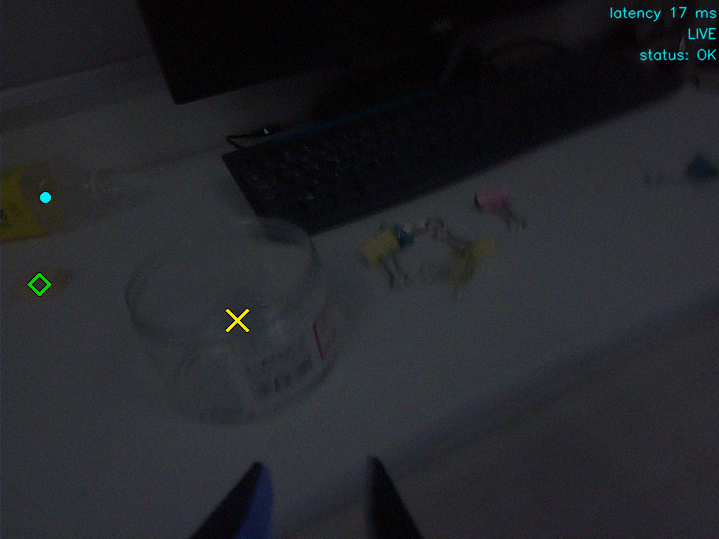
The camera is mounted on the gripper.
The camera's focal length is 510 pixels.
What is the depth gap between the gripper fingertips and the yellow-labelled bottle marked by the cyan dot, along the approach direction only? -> approx. 34.8 cm
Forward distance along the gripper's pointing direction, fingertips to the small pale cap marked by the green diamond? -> approx. 25.7 cm
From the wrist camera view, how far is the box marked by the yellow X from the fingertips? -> approx. 14.7 cm
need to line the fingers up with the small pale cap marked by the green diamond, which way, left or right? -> left
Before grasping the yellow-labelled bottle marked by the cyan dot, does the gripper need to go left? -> yep
